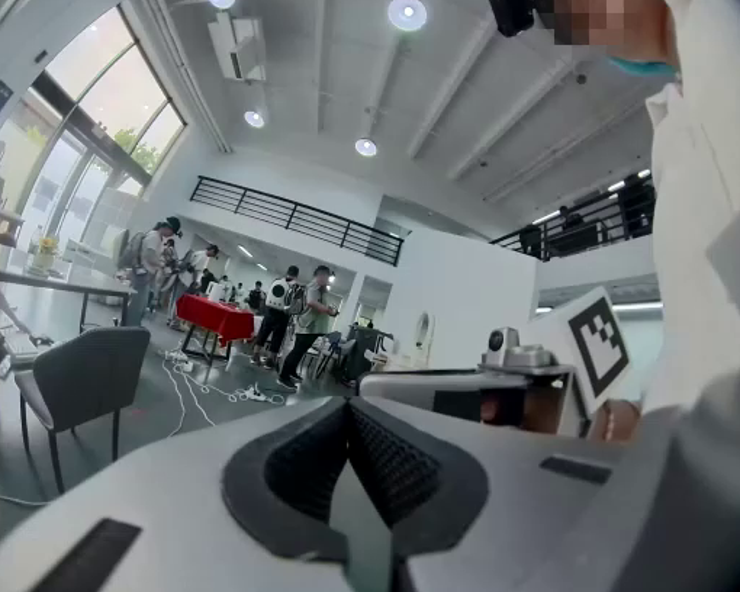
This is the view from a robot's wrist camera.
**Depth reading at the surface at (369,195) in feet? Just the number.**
19.5

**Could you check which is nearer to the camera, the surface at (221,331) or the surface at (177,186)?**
surface at (221,331)

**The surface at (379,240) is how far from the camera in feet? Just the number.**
19.3

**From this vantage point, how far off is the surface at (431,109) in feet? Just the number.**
14.1

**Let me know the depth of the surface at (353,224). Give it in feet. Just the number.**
18.8

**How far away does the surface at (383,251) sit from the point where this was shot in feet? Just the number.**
19.3

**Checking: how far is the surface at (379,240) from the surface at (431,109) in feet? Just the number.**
12.0

